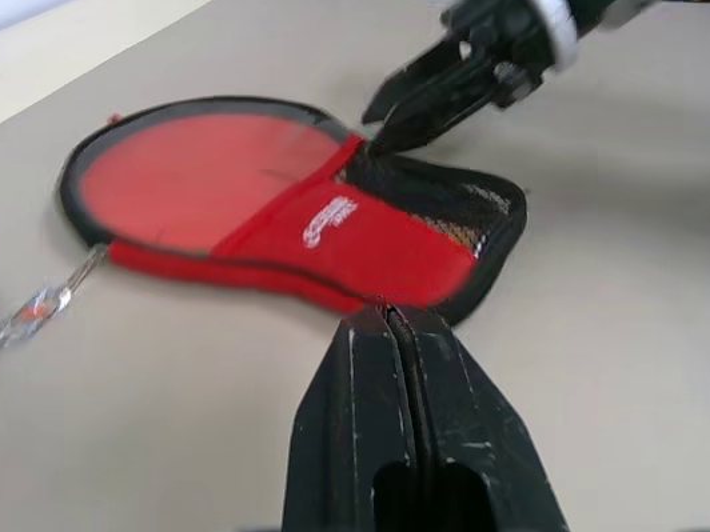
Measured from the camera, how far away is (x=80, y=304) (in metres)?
0.249

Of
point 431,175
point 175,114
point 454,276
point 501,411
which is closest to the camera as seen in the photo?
point 501,411

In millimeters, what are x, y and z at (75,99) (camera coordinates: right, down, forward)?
(-237, -142, 439)

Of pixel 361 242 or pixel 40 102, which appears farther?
pixel 40 102

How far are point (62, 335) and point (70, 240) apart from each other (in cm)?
7.4

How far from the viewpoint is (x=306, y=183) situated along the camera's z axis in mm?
306

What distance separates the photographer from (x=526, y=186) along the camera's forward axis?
313 millimetres

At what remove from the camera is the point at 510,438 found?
64 mm

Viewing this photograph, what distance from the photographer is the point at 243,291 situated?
253 millimetres

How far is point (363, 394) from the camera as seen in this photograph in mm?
67

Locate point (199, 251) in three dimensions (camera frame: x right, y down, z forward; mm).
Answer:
(-79, -7, 265)

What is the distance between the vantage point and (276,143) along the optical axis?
0.352 meters

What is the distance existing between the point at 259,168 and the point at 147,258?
9.9 cm

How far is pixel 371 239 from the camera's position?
0.856 ft

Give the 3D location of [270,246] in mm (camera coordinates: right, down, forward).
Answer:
(-42, -10, 262)

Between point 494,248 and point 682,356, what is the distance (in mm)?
91

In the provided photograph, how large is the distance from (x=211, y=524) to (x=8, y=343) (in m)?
0.136

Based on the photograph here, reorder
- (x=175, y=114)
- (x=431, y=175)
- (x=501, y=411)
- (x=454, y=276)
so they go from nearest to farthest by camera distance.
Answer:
(x=501, y=411) → (x=454, y=276) → (x=431, y=175) → (x=175, y=114)

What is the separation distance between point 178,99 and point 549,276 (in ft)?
1.062

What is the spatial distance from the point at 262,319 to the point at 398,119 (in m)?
0.144

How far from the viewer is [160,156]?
0.344 m

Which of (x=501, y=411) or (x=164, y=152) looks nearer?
(x=501, y=411)

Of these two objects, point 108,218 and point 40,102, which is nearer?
point 108,218
